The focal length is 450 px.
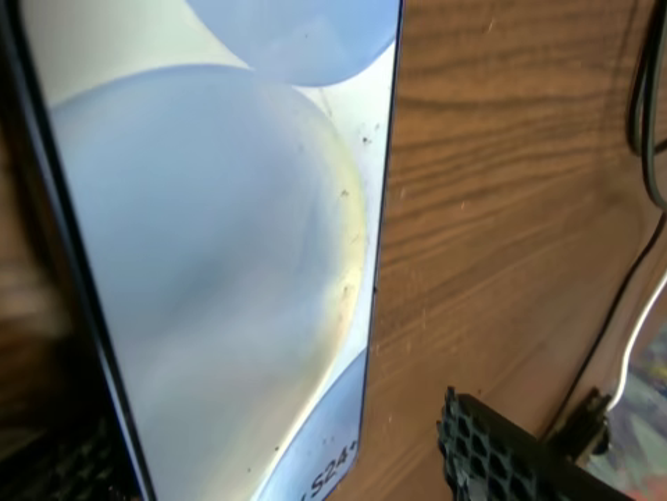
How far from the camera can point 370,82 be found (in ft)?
0.32

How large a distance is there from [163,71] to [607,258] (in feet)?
1.16

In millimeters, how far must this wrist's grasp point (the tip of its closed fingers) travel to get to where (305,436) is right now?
39

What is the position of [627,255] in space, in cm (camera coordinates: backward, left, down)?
(-37.6, -23.0, 0.4)

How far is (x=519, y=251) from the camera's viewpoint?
0.21 metres

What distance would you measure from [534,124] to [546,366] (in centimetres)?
22.6

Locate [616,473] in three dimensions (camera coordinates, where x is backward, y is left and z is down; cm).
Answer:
(-102.2, -60.5, 48.1)

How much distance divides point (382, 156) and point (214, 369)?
0.06 meters

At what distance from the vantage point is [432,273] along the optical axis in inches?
6.48

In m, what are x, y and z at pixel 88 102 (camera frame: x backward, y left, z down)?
(-0.058, 0.033, -0.020)

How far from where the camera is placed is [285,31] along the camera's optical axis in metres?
0.08

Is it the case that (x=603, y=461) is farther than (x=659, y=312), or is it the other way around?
(x=603, y=461)

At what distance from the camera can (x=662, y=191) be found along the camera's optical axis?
369mm

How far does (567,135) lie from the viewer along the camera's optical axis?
0.655 ft

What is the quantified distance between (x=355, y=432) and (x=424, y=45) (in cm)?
12.1

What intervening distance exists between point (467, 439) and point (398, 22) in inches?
3.39

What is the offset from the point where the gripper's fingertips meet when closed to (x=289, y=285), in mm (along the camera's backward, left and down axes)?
(-6, 0, -26)

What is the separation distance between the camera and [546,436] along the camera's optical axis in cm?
44.8

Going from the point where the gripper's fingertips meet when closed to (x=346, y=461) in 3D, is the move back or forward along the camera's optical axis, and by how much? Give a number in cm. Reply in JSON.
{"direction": "forward", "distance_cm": 6.4}

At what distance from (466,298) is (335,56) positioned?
0.434 ft

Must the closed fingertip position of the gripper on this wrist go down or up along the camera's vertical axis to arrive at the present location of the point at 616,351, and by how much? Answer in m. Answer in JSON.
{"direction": "down", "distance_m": 0.078}

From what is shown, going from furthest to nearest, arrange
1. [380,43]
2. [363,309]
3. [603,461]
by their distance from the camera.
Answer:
[603,461] > [363,309] > [380,43]

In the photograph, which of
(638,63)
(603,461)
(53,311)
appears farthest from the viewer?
(603,461)

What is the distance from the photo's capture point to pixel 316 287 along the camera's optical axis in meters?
0.11

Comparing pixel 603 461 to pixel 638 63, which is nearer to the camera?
pixel 638 63

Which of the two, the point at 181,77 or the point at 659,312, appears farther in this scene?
the point at 659,312

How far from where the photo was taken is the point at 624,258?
373 mm
